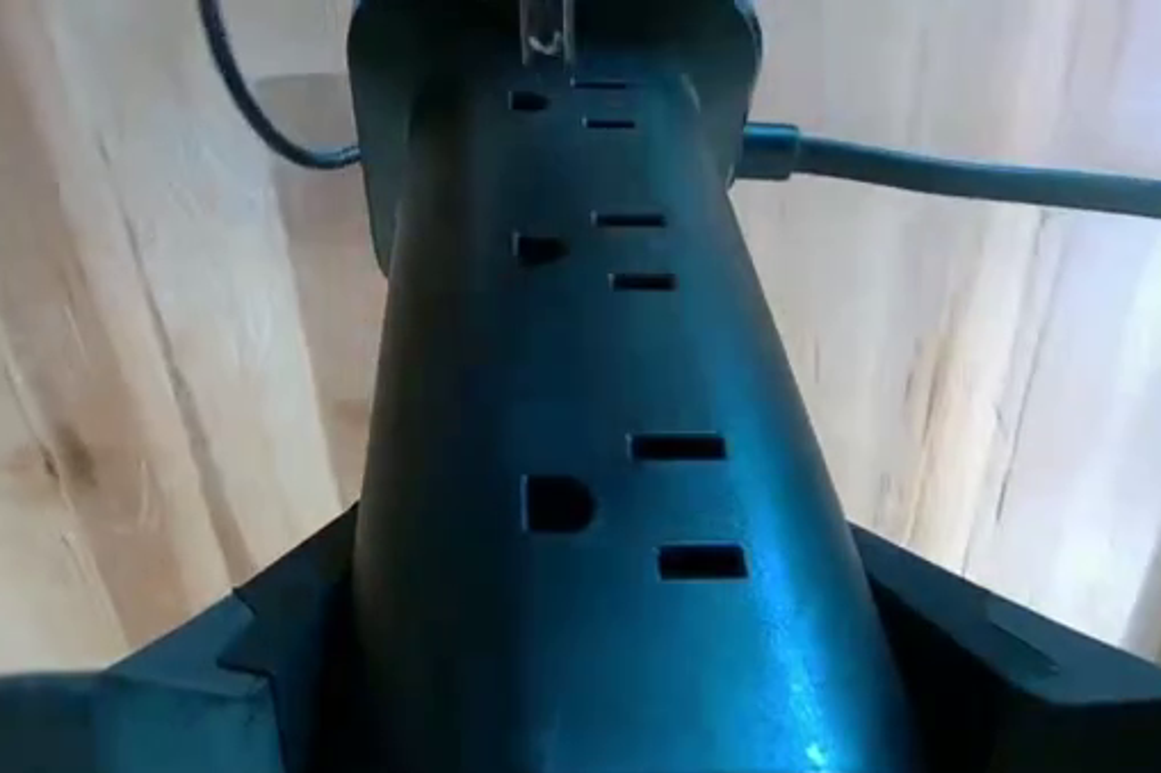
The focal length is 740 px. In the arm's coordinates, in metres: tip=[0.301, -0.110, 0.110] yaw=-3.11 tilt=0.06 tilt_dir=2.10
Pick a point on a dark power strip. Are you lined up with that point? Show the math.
Dark power strip: at (589, 457)
Spot straight below the gripper: (560, 314)
Error right in the image ~ -0.006 m (measured parallel to the ground, though from here the point appears right of the landing spot)
Error up in the image ~ 0.027 m (measured parallel to the ground, though from here the point appears below the landing spot)
Image right, in the arm's axes = (cos(yaw), sin(yaw)) = (cos(-3.11), sin(-3.11)) = (-1.000, -0.032)
Image up, in the arm's axes = (-sin(yaw), cos(yaw)) = (0.032, -1.000)
Move = error right * image right + error up * image up = -0.006 * (-1.000, -0.032) + 0.027 * (0.032, -1.000) = (0.007, -0.027) m
Goal = tip + move = (0.301, -0.110) + (0.007, -0.027) = (0.308, -0.137) m
Distance to move = sqrt(0.007**2 + (-0.027)**2) = 0.028 m
Lined up (within 0.02 m)? 0.028 >= 0.02, so no
